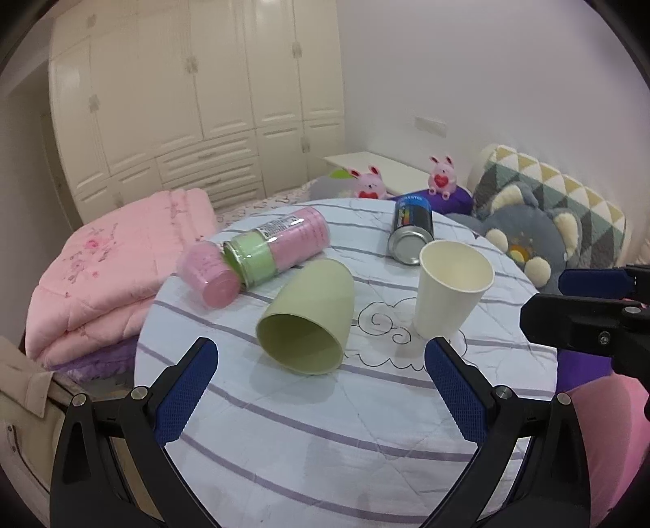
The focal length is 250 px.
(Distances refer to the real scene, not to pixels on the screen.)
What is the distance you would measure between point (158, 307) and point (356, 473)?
0.312 metres

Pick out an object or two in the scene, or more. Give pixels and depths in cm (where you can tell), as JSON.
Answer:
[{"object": "blue-black can", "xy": [410, 232], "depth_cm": 30.4}, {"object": "green band", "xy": [264, 252]}, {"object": "cream paper cup", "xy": [451, 295], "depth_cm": 18.0}, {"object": "round striped table", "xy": [325, 439], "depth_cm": 16.7}, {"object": "green plastic cup", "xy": [309, 317], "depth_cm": 18.4}, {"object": "folded pink quilt", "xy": [110, 272], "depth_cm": 62.4}]

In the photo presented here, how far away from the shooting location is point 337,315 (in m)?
0.207

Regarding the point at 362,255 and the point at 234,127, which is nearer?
the point at 362,255

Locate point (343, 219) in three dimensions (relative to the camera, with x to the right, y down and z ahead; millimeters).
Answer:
(43, -86, 439)

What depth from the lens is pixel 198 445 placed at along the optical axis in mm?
156

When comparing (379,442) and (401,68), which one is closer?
(379,442)

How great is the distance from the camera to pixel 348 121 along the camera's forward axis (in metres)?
1.864

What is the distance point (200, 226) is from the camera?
985mm

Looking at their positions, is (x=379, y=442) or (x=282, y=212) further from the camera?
(x=282, y=212)

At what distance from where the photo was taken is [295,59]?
1432mm

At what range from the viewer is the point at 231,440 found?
0.536 feet

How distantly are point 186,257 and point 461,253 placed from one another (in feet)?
1.020

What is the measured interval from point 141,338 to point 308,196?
1.275 metres

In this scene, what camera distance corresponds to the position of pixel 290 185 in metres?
2.045

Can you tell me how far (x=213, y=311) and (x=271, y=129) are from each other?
6.011ft

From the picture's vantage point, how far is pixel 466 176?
1.096 meters

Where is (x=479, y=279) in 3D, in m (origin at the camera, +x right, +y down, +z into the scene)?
(0.151, 0.011, 0.202)
